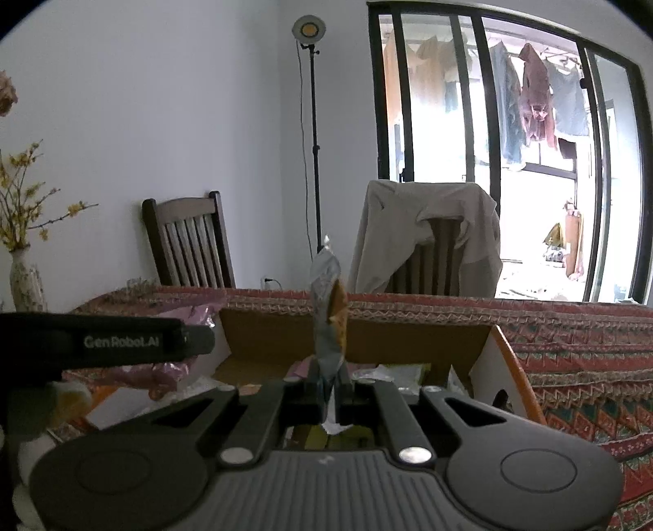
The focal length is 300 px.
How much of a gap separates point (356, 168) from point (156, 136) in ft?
4.007

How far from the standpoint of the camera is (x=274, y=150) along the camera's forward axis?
161.4 cm

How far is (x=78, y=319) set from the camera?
0.080 metres

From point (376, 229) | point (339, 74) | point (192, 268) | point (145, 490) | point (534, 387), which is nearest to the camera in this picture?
point (145, 490)

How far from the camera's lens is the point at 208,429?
64mm

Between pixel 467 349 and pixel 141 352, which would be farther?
pixel 467 349

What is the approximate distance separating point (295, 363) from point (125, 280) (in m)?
0.664

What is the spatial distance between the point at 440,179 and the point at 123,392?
1.978m

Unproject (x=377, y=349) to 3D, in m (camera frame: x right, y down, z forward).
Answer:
(0.054, 0.058, 0.322)

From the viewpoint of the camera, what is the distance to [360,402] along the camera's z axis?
91mm

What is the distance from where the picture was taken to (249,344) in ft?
1.205

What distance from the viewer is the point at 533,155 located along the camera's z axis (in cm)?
263.0

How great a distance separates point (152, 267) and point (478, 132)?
193.5 cm

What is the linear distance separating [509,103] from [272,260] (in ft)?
7.233

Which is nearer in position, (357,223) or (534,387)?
(534,387)

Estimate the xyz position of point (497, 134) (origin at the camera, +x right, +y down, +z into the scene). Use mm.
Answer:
(1072, -1017, 1499)

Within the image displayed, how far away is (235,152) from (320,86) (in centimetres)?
79.2

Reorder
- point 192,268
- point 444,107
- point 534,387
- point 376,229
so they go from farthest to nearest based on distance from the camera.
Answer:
point 444,107 > point 376,229 > point 192,268 > point 534,387

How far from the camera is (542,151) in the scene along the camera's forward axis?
8.446 ft

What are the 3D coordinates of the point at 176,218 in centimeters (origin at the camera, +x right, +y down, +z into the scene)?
(-48.3, -24.5, 86.6)

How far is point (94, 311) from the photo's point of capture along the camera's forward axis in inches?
21.03

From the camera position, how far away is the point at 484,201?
91.3 cm

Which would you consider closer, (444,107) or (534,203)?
(444,107)
